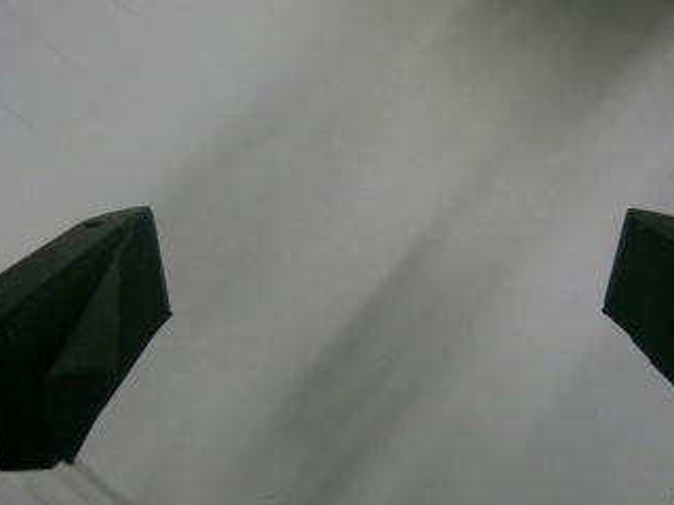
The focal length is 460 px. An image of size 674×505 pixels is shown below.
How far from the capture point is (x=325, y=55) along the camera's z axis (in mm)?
182

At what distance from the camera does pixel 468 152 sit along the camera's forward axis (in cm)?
17.4

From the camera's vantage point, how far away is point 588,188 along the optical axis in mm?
169

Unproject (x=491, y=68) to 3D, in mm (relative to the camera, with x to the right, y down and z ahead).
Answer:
(61, -73, 177)

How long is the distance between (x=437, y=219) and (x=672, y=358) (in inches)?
4.14

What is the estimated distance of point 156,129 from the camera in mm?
184

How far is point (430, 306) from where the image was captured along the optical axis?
0.169 m

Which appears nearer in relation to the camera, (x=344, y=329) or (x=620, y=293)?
(x=620, y=293)

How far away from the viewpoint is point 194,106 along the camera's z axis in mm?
184

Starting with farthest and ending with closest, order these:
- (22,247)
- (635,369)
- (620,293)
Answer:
(22,247) > (635,369) > (620,293)

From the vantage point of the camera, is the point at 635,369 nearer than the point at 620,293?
No

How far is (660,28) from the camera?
0.568ft

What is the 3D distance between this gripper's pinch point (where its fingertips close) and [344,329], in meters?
0.072

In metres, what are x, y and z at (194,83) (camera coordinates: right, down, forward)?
(-0.056, -0.067, 0.185)

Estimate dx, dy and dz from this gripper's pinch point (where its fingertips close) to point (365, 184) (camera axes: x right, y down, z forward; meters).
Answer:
(-0.001, -0.022, 0.068)

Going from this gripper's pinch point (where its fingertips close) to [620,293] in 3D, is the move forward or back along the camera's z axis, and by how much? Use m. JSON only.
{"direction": "back", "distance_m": 0.021}

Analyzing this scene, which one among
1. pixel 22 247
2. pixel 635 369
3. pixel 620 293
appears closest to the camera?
pixel 620 293

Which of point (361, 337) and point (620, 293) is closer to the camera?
point (620, 293)

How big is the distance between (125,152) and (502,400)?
17.2 centimetres

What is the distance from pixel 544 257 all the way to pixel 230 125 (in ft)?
0.431

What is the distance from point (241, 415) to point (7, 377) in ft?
0.397

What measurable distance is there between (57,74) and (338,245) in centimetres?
13.2

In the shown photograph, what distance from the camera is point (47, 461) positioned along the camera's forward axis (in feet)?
0.208

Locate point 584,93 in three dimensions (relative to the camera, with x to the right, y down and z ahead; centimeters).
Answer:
(9.7, -6.3, 17.3)

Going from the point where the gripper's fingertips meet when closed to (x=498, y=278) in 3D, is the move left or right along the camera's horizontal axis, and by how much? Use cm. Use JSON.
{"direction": "right", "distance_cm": 4.9}

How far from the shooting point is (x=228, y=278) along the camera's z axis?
17.6 cm

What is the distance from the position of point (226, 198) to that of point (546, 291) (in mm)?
127
